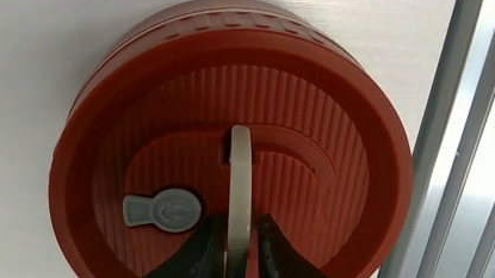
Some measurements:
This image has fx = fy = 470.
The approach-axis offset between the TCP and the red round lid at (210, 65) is 20 millimetres.
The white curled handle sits 25 millimetres from the gripper's fingertips.
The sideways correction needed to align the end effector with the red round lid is 7 millimetres left.
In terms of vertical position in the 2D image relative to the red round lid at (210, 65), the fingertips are further down.
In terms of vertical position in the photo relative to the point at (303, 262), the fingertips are further up.
